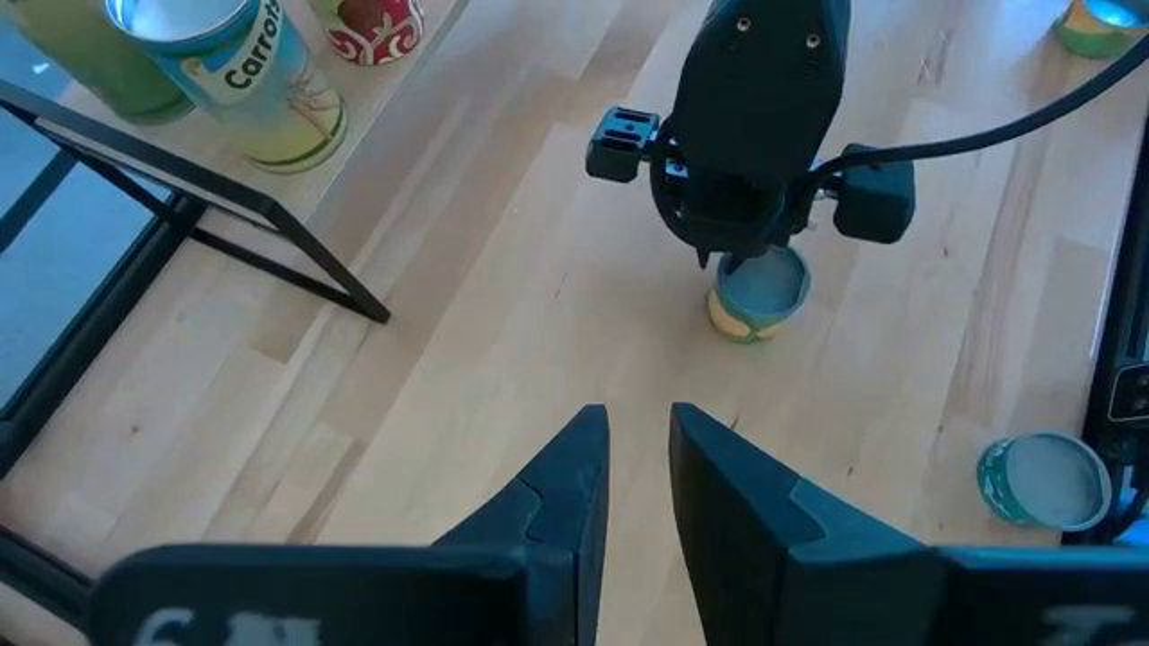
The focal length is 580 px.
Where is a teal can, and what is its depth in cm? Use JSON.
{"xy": [1043, 476], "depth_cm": 38.3}
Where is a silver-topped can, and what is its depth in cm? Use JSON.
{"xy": [225, 45], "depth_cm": 25.9}
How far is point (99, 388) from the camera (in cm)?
45.4
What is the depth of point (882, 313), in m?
0.45
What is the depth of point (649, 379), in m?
0.44
